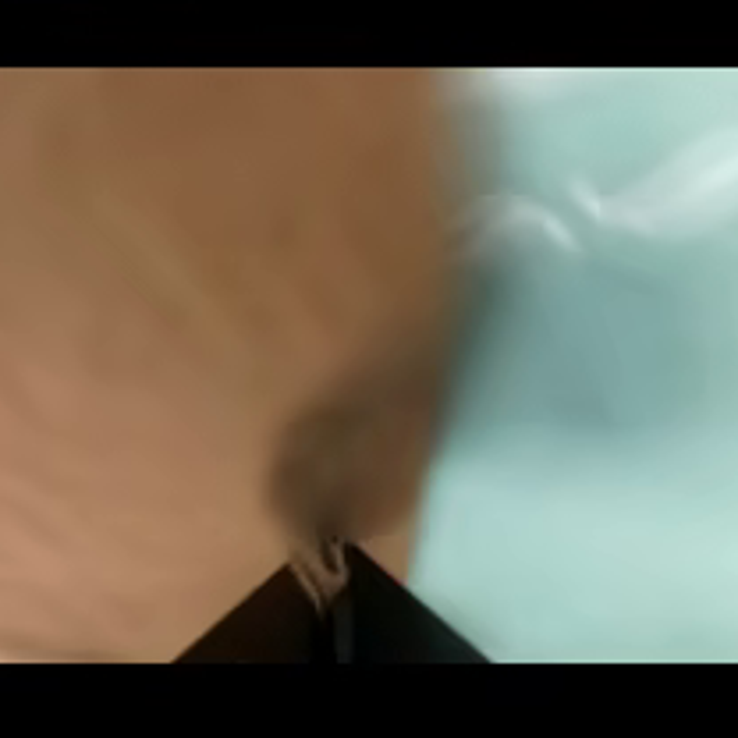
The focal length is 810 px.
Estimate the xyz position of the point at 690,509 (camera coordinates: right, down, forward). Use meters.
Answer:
(0.062, 0.027, 0.161)

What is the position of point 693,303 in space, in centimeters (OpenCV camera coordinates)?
(5.6, -1.1, 14.4)

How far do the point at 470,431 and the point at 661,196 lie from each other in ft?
0.202

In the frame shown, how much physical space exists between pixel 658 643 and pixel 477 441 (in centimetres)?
5.9

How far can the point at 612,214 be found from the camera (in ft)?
0.471

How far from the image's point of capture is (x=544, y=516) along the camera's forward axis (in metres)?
0.177

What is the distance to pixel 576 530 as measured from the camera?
0.574 ft

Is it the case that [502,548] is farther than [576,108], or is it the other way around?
[502,548]

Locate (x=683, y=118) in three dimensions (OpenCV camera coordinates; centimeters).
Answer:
(4.9, -3.9, 13.2)

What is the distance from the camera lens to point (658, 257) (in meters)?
0.144

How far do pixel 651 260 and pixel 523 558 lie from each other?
7.5cm

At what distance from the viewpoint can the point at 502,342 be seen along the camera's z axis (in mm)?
164

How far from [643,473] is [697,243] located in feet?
0.155

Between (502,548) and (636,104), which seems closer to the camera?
(636,104)

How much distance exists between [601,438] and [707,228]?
0.149 feet

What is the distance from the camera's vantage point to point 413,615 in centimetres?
15.1

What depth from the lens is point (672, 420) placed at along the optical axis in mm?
155

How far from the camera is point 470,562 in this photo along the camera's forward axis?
192mm

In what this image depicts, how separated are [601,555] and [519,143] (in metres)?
0.088

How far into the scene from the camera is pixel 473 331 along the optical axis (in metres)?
0.166
